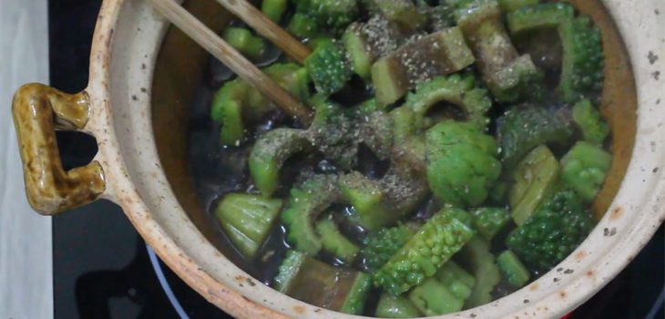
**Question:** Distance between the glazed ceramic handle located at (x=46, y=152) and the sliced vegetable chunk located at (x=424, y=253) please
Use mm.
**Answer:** 150 mm

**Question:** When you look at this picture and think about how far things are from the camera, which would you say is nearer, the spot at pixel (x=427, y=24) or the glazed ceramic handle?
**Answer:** the glazed ceramic handle

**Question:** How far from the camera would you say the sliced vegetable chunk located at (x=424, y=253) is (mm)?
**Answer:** 465 mm

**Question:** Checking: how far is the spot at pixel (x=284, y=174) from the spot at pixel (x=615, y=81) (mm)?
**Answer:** 145 mm

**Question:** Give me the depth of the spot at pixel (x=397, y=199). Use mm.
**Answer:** 491 mm

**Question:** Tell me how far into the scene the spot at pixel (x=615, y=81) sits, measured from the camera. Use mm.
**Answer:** 496 mm

